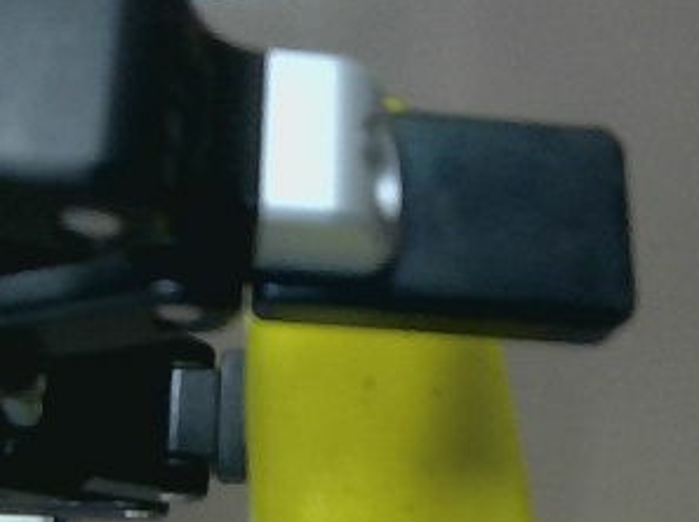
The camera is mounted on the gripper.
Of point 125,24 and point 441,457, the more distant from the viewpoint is point 441,457.
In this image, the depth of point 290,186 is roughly 9.8 cm.
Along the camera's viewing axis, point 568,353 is 40.2 cm out.
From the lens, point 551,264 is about 10.7 cm away.
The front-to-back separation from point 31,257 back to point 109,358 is 6.9 cm.
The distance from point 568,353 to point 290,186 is 31.8 cm.
